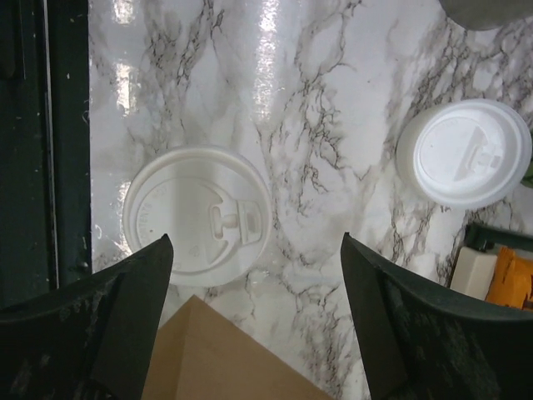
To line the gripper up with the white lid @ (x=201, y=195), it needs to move 0.03 m left.
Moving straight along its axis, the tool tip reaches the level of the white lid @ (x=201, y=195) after 0.04 m.
